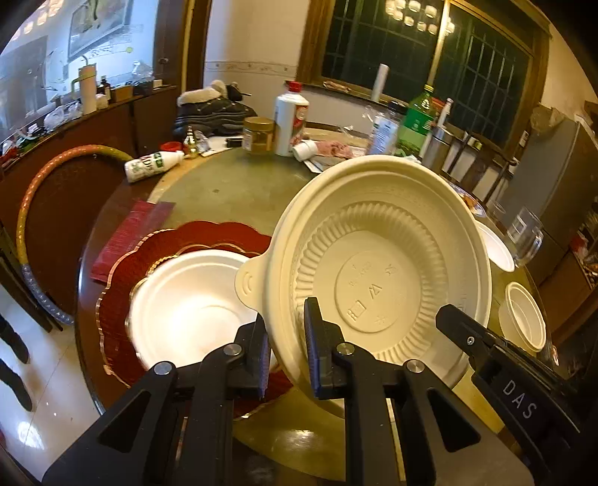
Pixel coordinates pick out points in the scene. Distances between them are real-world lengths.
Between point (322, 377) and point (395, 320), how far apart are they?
0.320 ft

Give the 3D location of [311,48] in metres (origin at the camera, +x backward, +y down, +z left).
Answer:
(-1.183, -1.393, -0.167)

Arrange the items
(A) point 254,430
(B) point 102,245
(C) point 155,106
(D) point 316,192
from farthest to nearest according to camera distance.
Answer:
(C) point 155,106 → (B) point 102,245 → (A) point 254,430 → (D) point 316,192

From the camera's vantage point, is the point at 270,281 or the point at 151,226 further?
the point at 151,226

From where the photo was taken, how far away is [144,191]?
16.09 inches

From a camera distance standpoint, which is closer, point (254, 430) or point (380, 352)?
point (380, 352)

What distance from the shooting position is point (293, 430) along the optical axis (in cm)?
17.4

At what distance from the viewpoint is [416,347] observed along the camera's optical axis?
0.131 m

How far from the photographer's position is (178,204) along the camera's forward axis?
14.31 inches

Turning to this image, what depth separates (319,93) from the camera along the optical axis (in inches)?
54.86

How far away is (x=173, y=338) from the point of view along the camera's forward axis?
0.173 meters

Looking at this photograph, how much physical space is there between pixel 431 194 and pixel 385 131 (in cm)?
37.7

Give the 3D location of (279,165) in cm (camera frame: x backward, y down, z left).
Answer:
(-52.0, -18.7, 2.0)

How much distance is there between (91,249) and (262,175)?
0.375 m

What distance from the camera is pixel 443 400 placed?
0.046 m

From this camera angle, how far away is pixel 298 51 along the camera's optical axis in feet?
3.987

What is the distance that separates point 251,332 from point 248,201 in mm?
350

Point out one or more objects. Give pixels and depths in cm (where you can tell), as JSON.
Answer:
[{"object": "white bowl", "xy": [191, 310], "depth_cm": 20.3}, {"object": "hoop", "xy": [41, 180]}]
